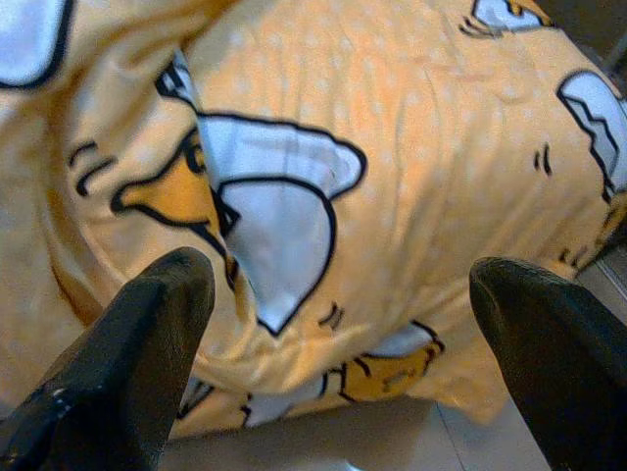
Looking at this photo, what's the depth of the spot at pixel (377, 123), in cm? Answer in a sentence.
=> The camera sees the spot at pixel (377, 123) at a depth of 29.6 centimetres.
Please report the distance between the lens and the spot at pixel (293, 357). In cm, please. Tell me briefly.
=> The spot at pixel (293, 357) sits 30.6 centimetres from the camera.
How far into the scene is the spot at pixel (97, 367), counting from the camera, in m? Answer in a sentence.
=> Measured from the camera, the spot at pixel (97, 367) is 0.058 metres away.
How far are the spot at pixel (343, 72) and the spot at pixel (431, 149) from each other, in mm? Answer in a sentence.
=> The estimated distance from the spot at pixel (431, 149) to the spot at pixel (343, 72) is 91 millimetres.
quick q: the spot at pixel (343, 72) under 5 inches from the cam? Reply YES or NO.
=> NO
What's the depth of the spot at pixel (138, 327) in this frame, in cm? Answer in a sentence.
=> From where the picture was taken, the spot at pixel (138, 327) is about 6.5 centimetres away.
